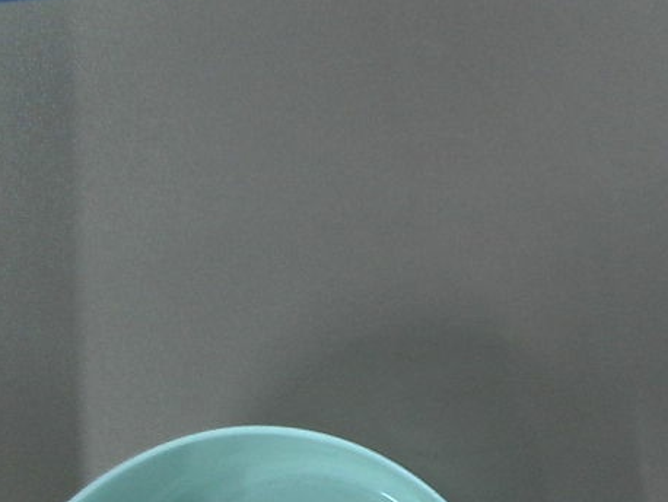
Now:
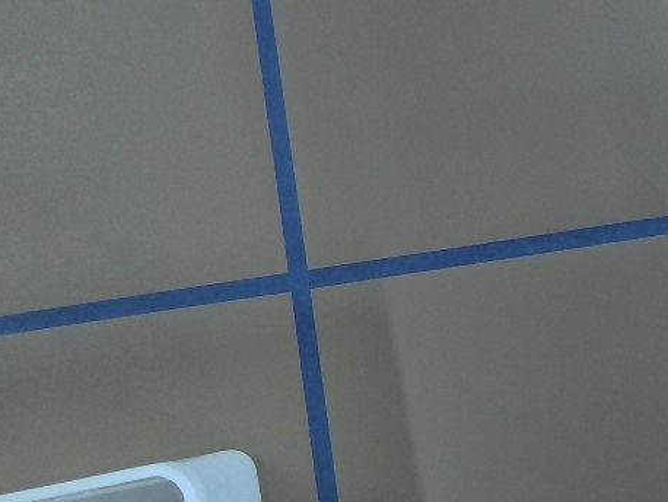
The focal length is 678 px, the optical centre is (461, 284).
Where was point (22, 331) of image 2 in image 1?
out of view
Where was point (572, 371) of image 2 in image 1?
[366, 165]
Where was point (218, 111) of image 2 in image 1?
out of view
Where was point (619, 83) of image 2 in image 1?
out of view
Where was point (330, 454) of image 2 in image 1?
out of view
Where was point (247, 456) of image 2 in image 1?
out of view
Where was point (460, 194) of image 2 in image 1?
out of view
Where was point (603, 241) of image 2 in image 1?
out of view
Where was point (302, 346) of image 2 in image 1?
out of view
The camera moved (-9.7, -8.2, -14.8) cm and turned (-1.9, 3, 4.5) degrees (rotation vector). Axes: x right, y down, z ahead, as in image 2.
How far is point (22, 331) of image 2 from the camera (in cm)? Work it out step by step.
In image 1: out of view, so can't triangulate
Depth ≈ 34.2 cm
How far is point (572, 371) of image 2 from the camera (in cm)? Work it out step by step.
In image 1: (366, 165)
Lens distortion: small
With the camera's turn undone = (366, 165) rotated by (1.9, -3, -4.5) degrees = (319, 150)
Shift in x = 319 - 572 = -253 px
Pixels from centre = 319 - 461 = -142 px
Depth = (focal length · move right - pixels from centre · move ahead) / shift = (678 · (-9.7) - (-142) · (-14.8)) / (-253) = (-6576.6 - 2101.6) / (-253) = -8678.2 / (-253) = 34.3 cm
